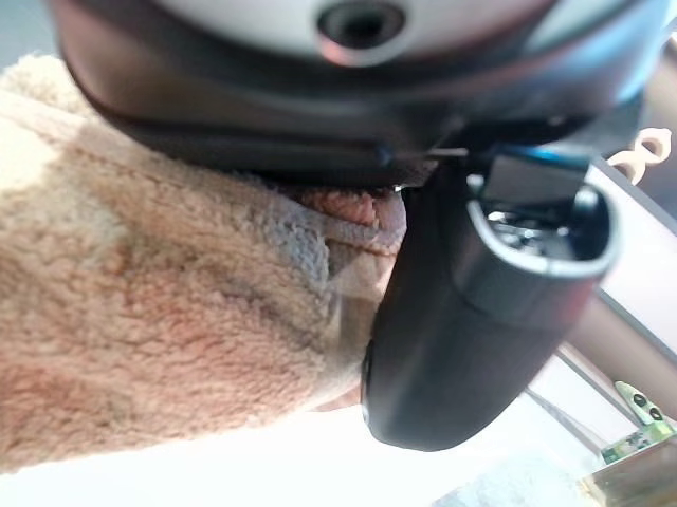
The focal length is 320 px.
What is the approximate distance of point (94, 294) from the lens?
0.066 m

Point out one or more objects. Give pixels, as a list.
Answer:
- cloth (159, 318)

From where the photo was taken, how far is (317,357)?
0.083 m

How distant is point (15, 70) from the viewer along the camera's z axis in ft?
0.205

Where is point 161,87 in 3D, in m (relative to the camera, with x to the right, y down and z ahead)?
(-0.029, -0.027, 0.048)

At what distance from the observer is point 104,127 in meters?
0.061

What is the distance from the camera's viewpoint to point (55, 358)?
6.7 cm

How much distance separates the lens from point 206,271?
0.070m

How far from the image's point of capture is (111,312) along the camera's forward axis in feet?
0.224

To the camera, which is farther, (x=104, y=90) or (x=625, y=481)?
(x=625, y=481)

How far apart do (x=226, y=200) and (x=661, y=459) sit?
1.398ft

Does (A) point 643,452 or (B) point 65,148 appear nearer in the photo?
(B) point 65,148

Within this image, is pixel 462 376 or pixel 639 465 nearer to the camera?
pixel 462 376

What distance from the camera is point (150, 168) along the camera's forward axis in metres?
0.062

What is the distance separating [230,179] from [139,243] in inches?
0.93

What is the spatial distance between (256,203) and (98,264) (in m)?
0.034

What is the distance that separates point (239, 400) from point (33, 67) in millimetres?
85

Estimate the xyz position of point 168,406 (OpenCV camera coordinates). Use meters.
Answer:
(-0.046, 0.035, 0.080)
